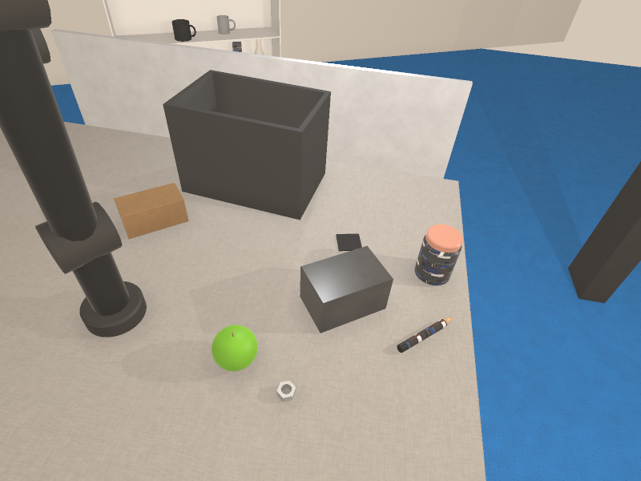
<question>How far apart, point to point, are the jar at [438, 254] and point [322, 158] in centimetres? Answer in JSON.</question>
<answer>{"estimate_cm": 40.0}</answer>
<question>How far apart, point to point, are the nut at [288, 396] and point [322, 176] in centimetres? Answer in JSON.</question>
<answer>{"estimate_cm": 59.2}</answer>
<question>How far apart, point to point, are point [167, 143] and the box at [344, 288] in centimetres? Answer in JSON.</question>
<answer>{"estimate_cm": 74.4}</answer>
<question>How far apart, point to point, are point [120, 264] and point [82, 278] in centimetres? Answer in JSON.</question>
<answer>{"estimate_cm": 19.6}</answer>
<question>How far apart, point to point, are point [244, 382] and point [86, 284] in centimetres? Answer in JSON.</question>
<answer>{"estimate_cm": 28.5}</answer>
